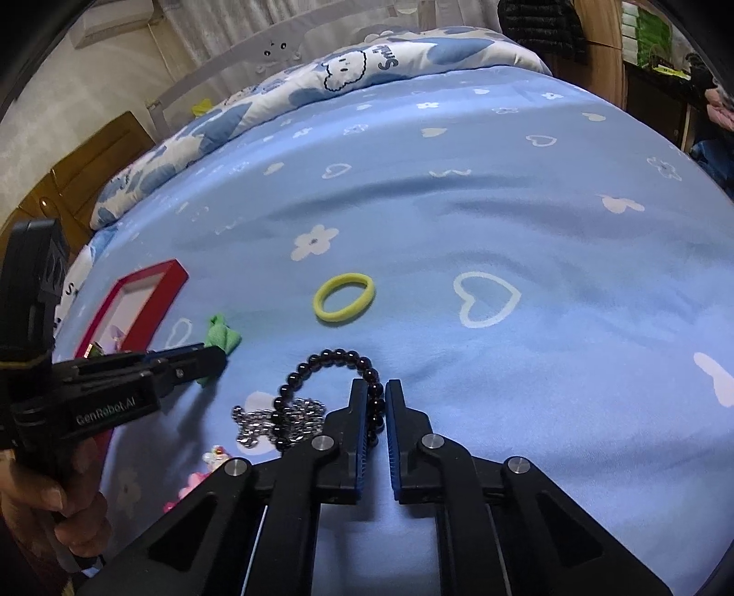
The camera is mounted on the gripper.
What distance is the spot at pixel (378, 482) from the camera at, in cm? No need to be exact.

10 centimeters

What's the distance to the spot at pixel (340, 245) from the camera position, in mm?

208 millimeters

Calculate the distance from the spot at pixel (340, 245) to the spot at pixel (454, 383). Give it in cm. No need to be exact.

14 centimeters

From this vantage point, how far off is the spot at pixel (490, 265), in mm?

152 millimeters

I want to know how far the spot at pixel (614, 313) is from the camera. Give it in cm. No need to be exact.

11 centimeters

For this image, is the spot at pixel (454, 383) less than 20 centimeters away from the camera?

yes

